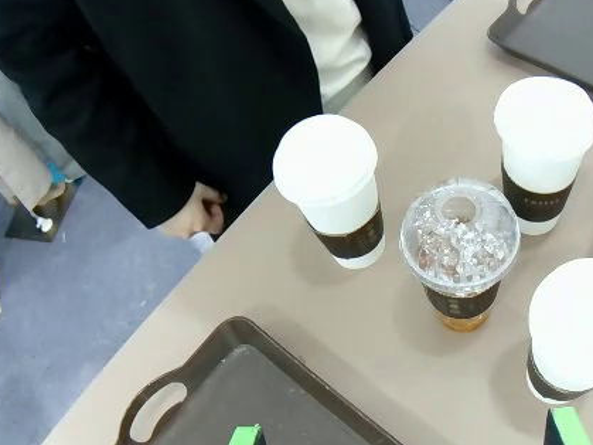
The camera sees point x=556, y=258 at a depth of 488mm.
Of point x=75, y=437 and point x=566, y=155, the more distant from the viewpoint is point x=75, y=437.
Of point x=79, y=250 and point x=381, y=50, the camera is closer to point x=381, y=50.
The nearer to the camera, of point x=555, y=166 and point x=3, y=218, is point x=555, y=166.
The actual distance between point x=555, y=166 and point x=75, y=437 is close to 597mm.
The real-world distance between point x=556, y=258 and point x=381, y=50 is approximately 409mm.
